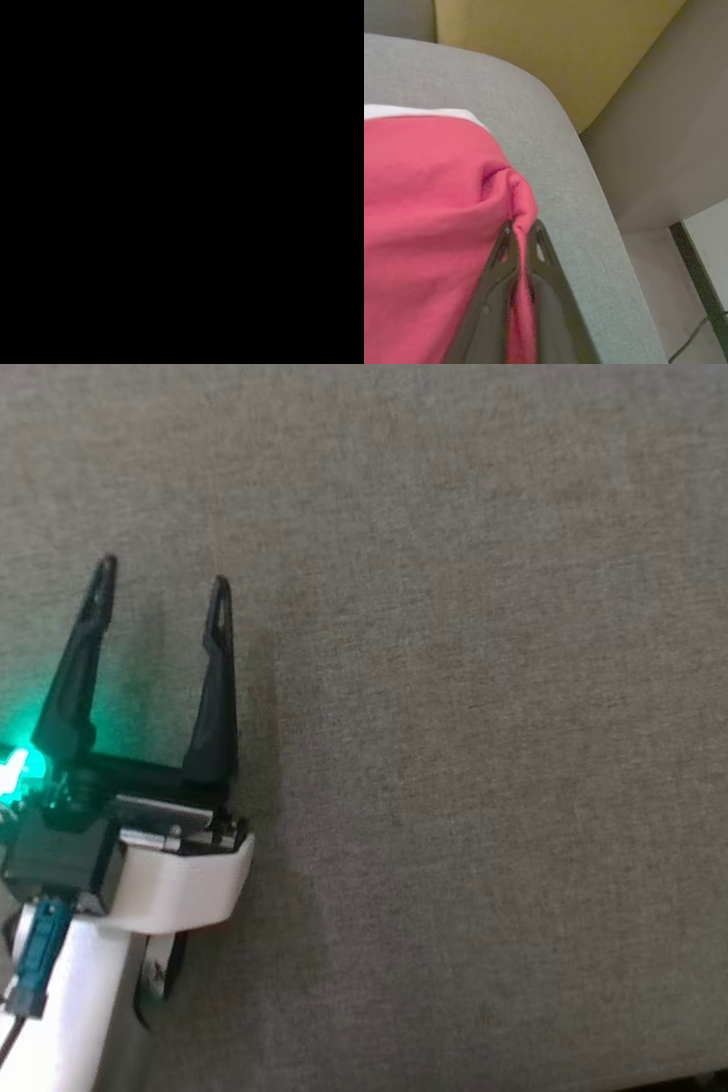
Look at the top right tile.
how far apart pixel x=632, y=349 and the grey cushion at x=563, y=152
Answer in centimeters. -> About 17cm
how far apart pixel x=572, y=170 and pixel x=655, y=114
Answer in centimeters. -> About 28cm
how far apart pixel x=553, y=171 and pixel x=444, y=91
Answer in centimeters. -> About 12cm
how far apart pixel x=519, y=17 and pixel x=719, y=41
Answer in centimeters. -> About 25cm
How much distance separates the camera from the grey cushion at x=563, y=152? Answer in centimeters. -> About 26cm
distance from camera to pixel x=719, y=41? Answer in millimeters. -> About 368mm
